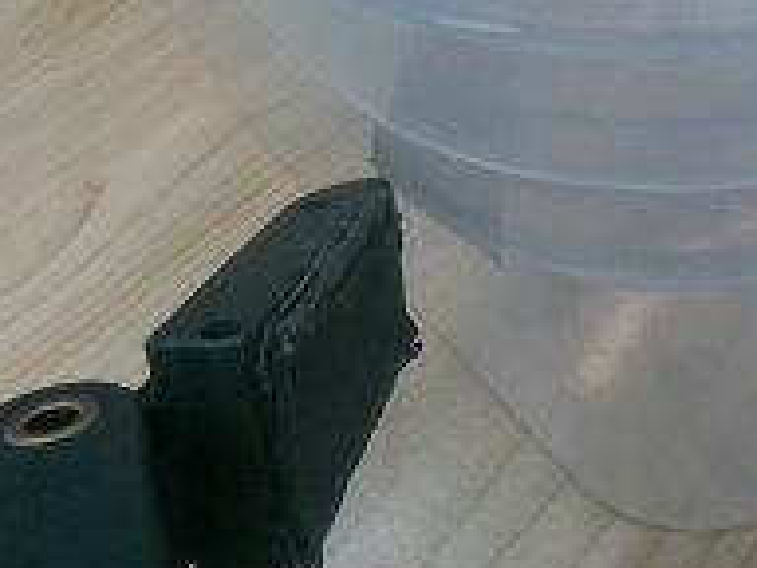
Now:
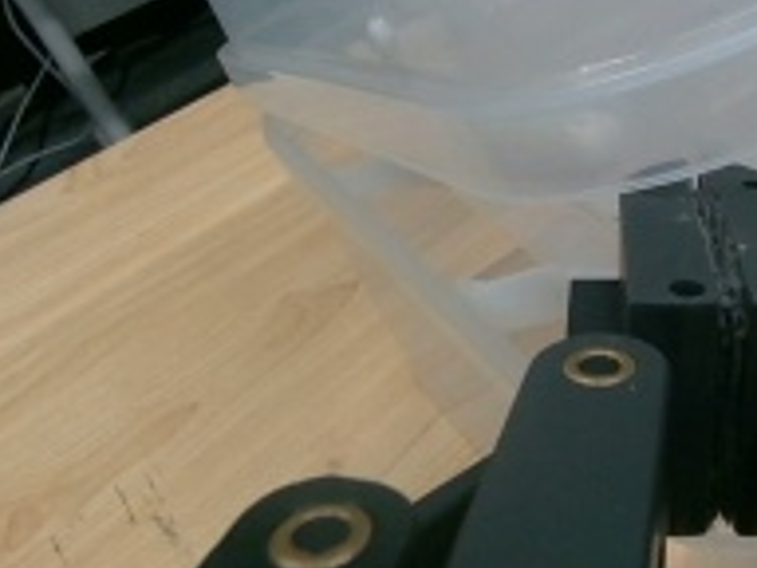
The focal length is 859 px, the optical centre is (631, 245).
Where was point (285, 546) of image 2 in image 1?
on the gripper
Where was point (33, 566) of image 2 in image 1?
out of view
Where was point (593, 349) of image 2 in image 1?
on the gripper
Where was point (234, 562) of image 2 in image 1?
on the gripper
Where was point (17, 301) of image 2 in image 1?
out of view
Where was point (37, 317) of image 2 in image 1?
out of view
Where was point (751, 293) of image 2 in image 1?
on the gripper
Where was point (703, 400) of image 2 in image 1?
on the gripper
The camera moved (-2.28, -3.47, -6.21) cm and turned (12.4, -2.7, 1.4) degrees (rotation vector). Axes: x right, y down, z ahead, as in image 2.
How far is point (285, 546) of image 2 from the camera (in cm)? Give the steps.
In image 1: it moves with the camera, so can't triangulate
Depth by eye ≈ 5.9 cm
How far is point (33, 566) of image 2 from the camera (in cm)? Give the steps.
In image 1: out of view, so can't triangulate
Depth by eye ≈ 24.6 cm
